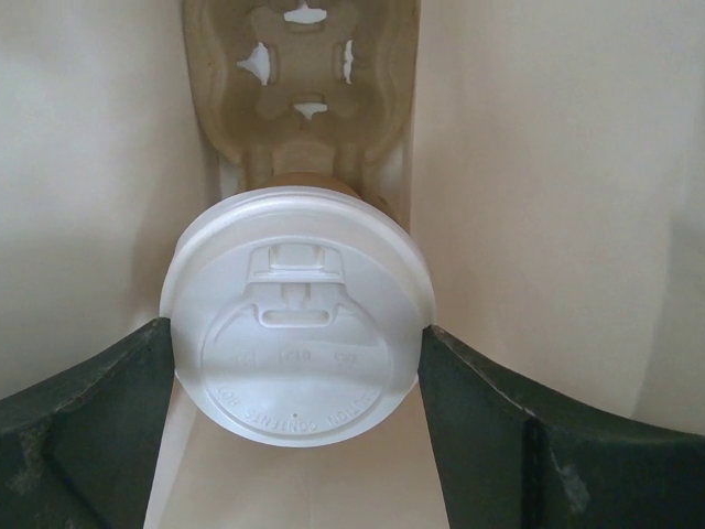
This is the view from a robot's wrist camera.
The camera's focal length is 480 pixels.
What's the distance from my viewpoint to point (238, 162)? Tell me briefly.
The camera is 226mm from point (238, 162).

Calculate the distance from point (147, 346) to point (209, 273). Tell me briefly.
~25mm

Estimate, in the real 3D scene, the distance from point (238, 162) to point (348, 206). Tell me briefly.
About 115mm.

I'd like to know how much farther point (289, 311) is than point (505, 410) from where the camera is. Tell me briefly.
by 47mm

